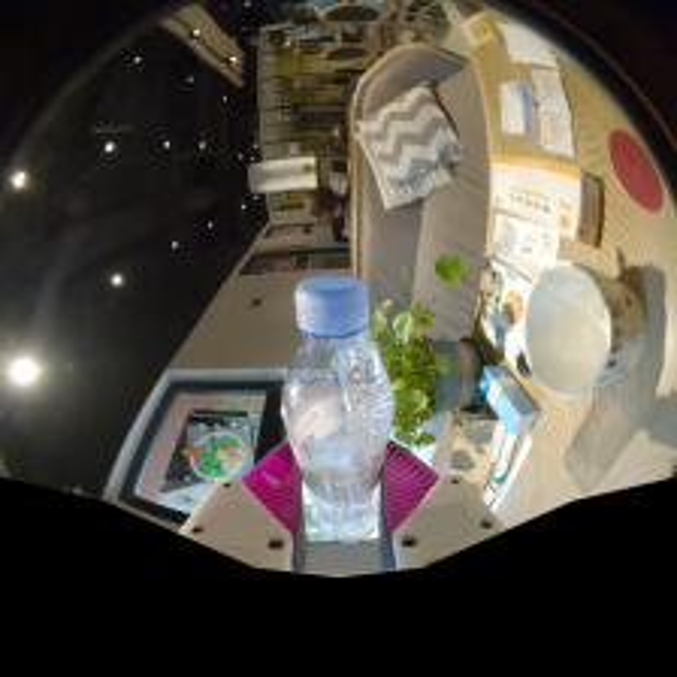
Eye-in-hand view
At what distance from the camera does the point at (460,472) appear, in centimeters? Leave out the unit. 42.8
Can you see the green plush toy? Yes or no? no
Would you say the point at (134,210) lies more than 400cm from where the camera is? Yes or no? no
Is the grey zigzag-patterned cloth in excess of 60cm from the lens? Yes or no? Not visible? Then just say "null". yes
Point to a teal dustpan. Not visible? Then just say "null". null
